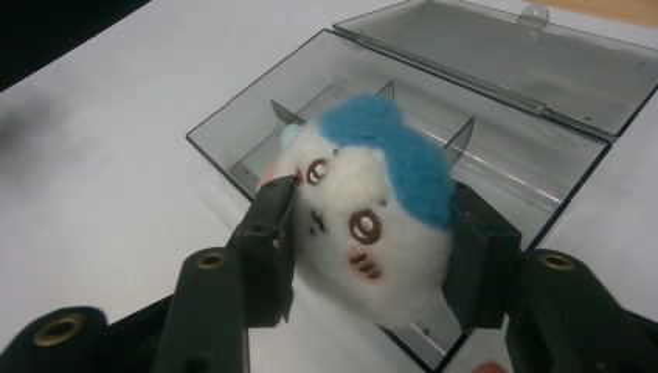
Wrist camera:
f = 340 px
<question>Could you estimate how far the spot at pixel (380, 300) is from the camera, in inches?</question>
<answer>3.2 inches</answer>
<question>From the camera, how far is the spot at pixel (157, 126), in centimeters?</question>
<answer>29.0 centimeters</answer>
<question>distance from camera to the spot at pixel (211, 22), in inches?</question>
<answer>14.7 inches</answer>
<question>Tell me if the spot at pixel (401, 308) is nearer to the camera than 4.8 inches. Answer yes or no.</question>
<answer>yes</answer>
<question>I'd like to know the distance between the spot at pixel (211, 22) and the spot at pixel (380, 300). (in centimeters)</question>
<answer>38.7 centimeters</answer>
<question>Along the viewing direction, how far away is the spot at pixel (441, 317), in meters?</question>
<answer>0.160 meters</answer>
